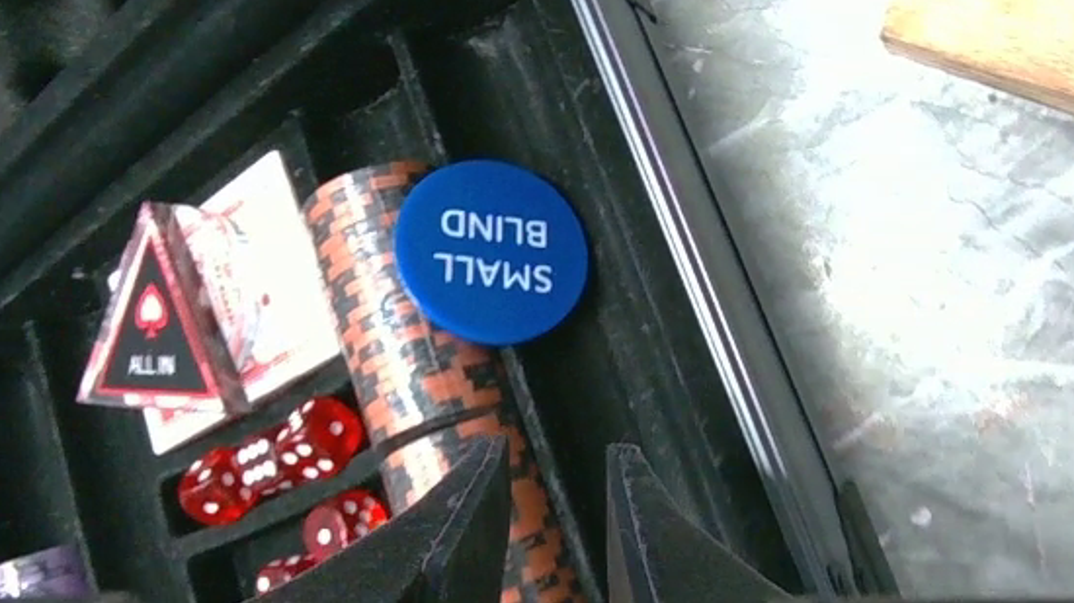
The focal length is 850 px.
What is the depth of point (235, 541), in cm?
27.6
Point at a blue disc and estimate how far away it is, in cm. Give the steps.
Location: (489, 235)
Edges: (397, 252), (586, 252)
Apparent size = 586 − 397 = 189 px
Real size ≈ 4.7 cm
Depth = focal length × real size ÷ apparent size = 850 × 4.7 ÷ 189 = 21.1 cm
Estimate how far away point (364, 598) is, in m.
0.078
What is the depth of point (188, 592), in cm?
27.3
